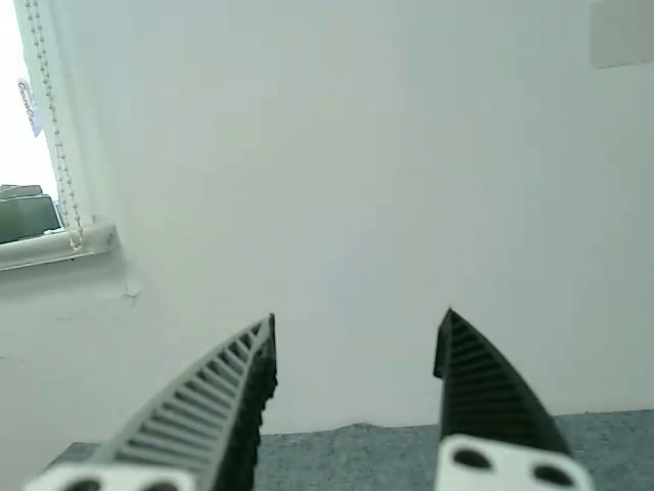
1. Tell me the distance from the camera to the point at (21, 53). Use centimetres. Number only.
50.1
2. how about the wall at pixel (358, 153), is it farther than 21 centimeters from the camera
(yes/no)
Yes.
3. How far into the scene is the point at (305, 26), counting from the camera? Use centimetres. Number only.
45.7
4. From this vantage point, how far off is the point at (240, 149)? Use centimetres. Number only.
49.0
